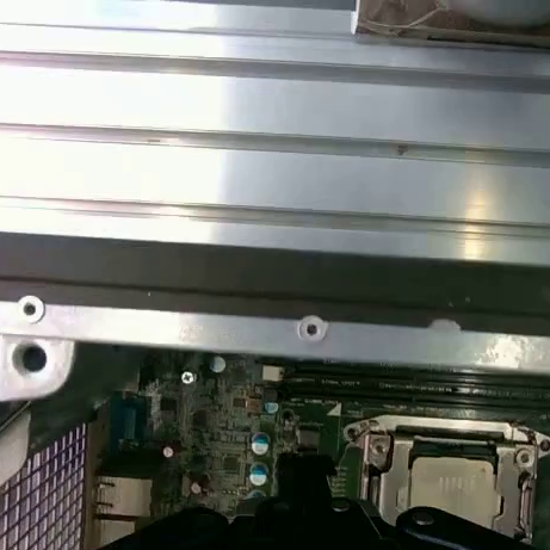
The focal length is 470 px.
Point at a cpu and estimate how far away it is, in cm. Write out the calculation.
Position in the image: (449, 482)
Edge pixels: (410, 474), (499, 497)
Apparent span = sqrt((499 - 410)**2 + (497 - 474)**2) = 92 px
Real span ~ 4.5 cm
Distance = focal length * real span / apparent span = 470 * 4.5 / 92 = 23.0 cm
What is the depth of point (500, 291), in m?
0.081
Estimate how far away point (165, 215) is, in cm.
9.2
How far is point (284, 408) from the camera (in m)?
0.235
